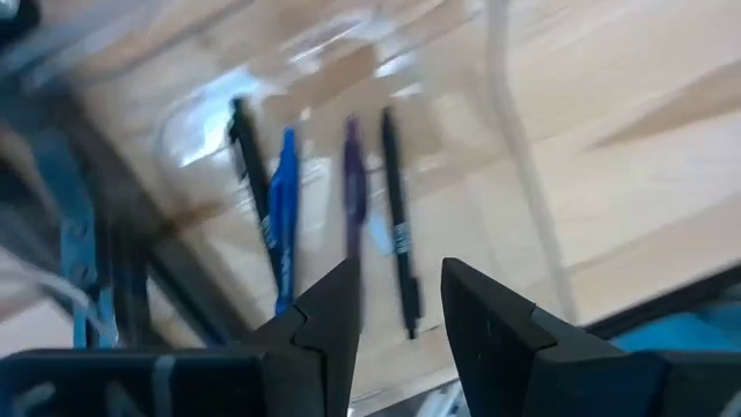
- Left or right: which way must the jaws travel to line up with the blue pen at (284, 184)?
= left
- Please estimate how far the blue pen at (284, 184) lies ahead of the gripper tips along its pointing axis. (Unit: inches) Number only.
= 4
